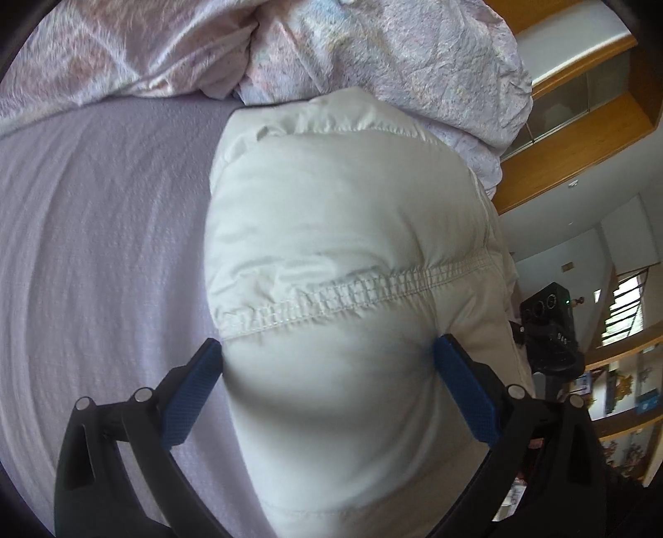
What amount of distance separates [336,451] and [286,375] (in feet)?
0.12

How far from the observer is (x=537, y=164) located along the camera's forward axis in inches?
40.48

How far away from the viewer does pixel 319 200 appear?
4.12 inches

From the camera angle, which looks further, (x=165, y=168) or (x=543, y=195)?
(x=543, y=195)

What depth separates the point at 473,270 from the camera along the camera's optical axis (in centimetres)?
11.5

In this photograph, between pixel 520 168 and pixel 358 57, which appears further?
pixel 520 168

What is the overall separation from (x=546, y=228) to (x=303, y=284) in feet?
7.27

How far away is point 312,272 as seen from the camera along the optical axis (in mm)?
98

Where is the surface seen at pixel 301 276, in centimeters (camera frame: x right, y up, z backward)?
(-1.1, -0.2, -9.9)

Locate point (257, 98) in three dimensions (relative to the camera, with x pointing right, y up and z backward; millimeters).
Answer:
(-78, 184, -220)

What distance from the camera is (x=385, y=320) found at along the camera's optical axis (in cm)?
9.8

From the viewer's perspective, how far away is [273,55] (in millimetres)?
184

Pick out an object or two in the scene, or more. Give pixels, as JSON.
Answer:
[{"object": "lilac bed sheet", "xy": [100, 232]}, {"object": "crumpled pink-and-white duvet", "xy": [290, 46]}]

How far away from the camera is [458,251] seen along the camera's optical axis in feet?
0.38

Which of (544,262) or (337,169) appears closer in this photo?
(337,169)

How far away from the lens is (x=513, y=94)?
0.29m

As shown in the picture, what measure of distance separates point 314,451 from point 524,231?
216.3cm

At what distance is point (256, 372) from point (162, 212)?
136 millimetres
